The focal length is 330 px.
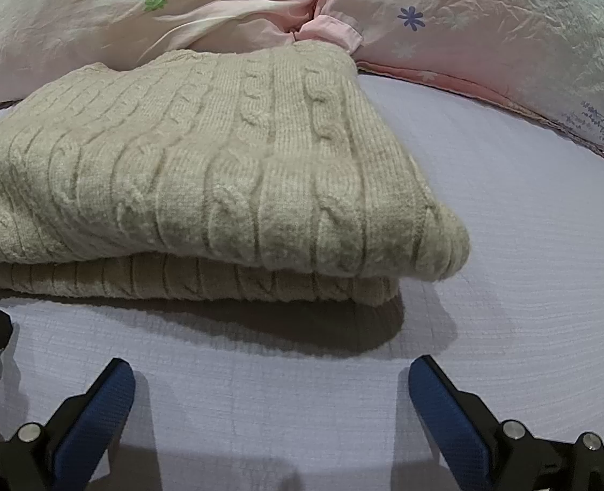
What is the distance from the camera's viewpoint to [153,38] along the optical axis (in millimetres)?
242

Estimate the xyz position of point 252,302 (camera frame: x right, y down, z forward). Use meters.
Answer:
(-0.020, 0.023, 0.132)

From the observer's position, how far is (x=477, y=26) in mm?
224

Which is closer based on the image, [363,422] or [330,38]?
[363,422]

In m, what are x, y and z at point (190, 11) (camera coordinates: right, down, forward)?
(-0.094, -0.215, 0.232)

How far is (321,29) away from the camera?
258 millimetres

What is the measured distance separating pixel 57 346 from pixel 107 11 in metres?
0.293

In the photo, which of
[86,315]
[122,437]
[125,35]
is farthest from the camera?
[125,35]

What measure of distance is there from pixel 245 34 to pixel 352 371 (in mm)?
281

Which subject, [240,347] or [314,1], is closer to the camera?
[240,347]

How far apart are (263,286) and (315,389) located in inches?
1.70

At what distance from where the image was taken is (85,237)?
0.100m

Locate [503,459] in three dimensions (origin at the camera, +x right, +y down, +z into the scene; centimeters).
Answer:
(5.2, 5.1, 5.8)

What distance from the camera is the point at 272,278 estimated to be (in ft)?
0.367

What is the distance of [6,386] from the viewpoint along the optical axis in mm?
92

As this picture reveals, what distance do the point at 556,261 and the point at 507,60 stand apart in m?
0.211

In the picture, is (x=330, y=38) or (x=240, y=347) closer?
(x=240, y=347)

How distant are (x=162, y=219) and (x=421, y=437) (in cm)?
11.9

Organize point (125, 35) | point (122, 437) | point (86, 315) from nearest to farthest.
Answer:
point (122, 437)
point (86, 315)
point (125, 35)

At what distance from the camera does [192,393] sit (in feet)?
0.355

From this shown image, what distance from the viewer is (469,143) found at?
22.6 centimetres

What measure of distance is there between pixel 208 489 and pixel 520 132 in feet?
1.170

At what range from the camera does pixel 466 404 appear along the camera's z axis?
0.080 metres
